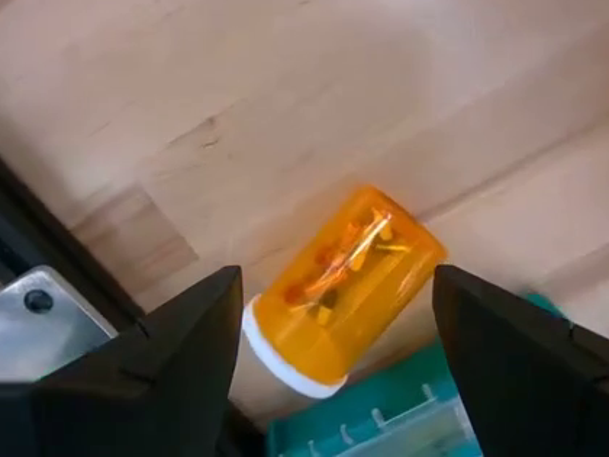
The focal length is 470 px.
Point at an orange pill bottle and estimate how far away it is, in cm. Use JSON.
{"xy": [348, 283], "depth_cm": 18.4}
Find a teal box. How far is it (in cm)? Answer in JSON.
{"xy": [413, 406], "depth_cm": 18.3}
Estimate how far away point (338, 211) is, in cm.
17.7
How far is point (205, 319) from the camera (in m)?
0.076
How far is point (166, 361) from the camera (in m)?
0.062
